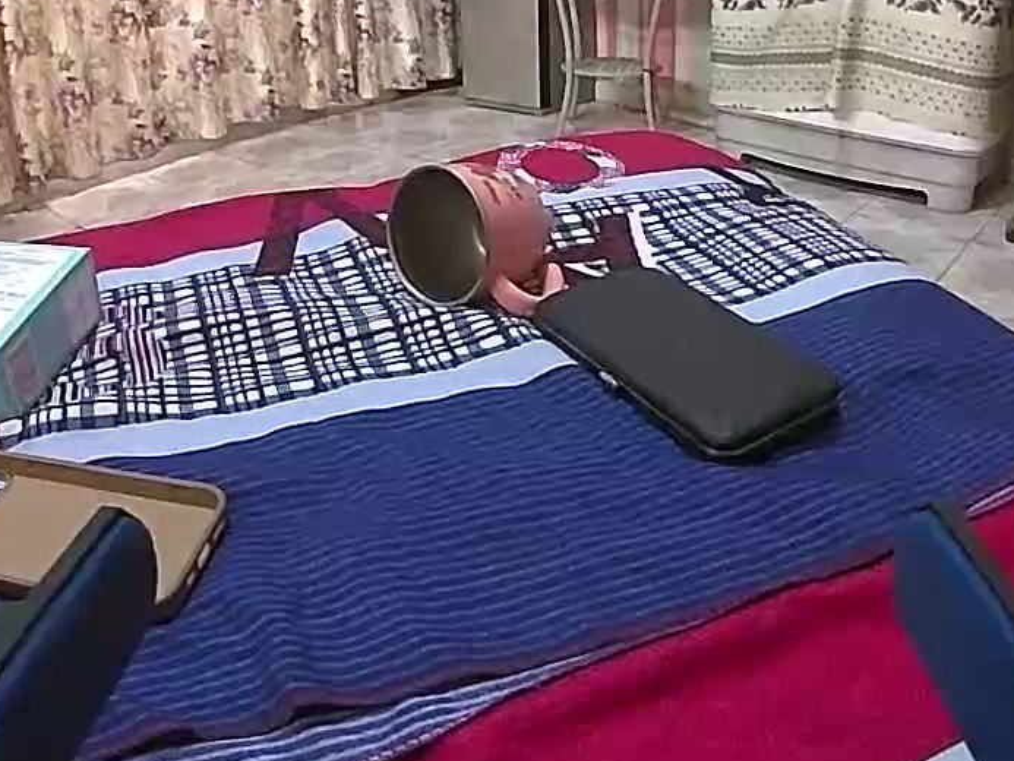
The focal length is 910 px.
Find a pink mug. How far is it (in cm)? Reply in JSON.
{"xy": [466, 233], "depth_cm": 49.1}
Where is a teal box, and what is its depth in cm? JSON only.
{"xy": [10, 318], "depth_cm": 40.2}
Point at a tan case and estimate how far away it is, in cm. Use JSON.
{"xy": [3, 543], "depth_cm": 31.8}
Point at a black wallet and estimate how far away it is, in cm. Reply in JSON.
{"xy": [694, 365], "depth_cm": 41.5}
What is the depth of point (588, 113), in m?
2.953
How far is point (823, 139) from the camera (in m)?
2.205
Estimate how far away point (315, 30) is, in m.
2.904
